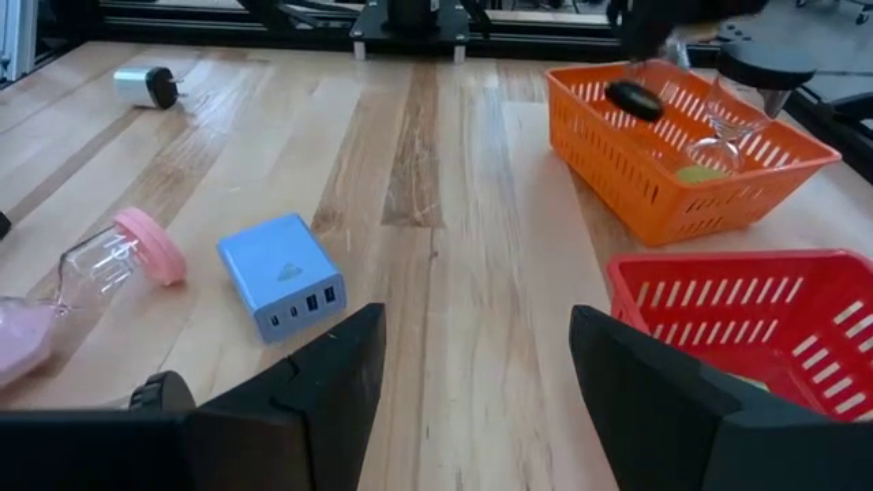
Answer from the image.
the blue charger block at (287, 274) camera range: 8 in
